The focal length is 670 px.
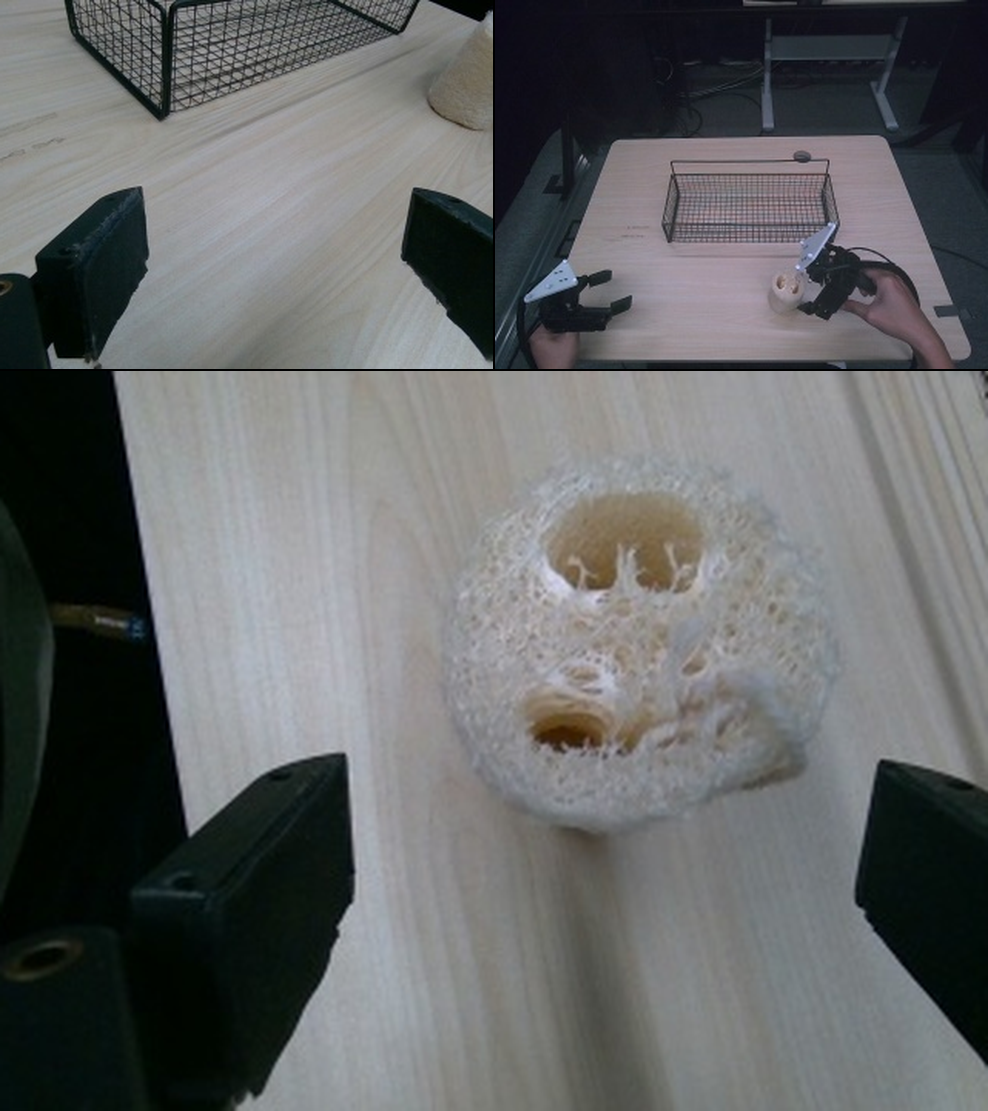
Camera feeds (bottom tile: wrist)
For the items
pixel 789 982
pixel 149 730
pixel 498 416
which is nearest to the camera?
pixel 789 982

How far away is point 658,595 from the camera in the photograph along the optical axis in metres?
0.102

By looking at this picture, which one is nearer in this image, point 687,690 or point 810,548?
point 687,690

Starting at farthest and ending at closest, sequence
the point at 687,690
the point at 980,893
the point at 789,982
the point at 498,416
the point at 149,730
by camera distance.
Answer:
the point at 149,730 → the point at 498,416 → the point at 789,982 → the point at 687,690 → the point at 980,893

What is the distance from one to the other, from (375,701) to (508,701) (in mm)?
88

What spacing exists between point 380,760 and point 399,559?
0.057 meters

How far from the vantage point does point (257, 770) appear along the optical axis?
7.25 inches

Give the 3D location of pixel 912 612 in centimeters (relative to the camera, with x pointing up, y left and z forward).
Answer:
(3.5, -11.5, 17.6)

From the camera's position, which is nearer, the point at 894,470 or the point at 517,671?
the point at 517,671

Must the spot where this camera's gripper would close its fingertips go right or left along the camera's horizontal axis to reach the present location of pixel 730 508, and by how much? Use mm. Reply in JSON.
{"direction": "right", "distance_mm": 20}

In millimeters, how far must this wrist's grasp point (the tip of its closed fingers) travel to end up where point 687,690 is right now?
24

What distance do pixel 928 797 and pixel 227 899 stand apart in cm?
8.1

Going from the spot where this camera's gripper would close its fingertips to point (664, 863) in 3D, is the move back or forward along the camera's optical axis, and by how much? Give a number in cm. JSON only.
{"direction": "forward", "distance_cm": 6.0}

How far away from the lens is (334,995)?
17.4 cm

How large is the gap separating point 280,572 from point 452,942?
4.43 inches

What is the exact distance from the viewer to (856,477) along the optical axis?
0.183 metres

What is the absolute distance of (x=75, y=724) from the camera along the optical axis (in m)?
0.291

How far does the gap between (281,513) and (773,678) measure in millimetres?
153

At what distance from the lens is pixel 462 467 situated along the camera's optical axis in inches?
7.61

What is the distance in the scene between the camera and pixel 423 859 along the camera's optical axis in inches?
6.97

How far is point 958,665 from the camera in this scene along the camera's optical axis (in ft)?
0.568

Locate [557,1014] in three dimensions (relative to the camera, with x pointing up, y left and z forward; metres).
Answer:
(-0.069, -0.016, 0.168)

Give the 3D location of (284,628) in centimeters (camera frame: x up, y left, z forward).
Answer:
(3.1, 5.7, 19.0)

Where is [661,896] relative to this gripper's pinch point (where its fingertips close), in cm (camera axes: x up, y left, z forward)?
(-3.4, -2.7, 5.9)

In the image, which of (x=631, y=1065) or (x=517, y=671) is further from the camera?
(x=631, y=1065)

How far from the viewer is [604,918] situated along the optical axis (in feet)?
0.561

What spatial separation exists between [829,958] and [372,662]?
5.62 inches
